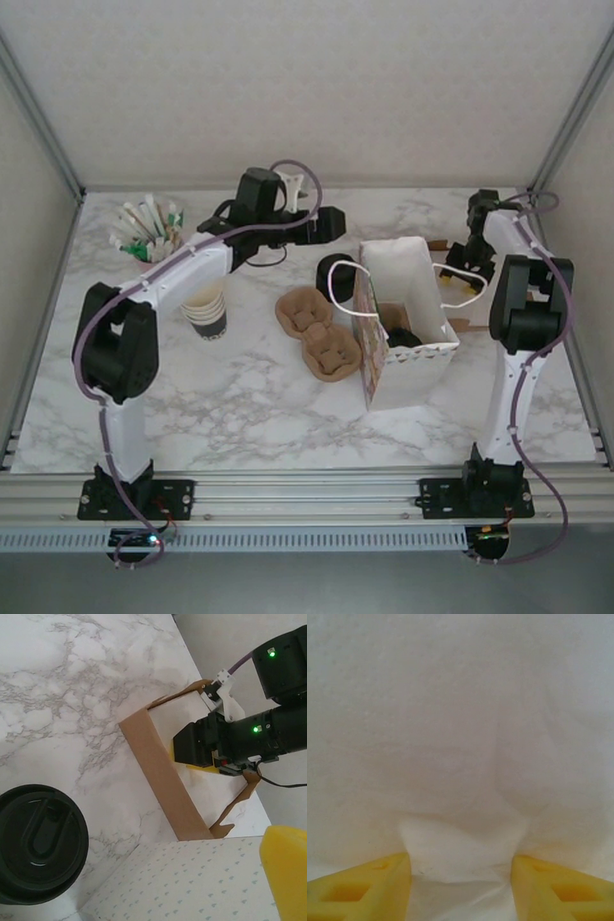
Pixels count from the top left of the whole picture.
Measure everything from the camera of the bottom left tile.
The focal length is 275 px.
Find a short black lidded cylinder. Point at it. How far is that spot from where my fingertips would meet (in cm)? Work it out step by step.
Where the fingertips would meet: at (124, 837), depth ~ 9.5 cm
Short black lidded cylinder: at (32, 841), depth ~ 19.6 cm
Ahead = object depth - fingertip depth = 19.6 - 9.5 = 10.1 cm
Right of the fingertips ~ -6.5 cm
Down from the fingertips ~ 3.4 cm
Straight-line distance = sqrt(ahead**2 + right**2 + down**2) = sqrt(10.1**2 + (-6.5)**2 + 3.4**2) = 12.5 cm
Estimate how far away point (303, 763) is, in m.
0.566
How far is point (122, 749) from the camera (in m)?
0.379
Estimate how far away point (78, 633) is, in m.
0.397
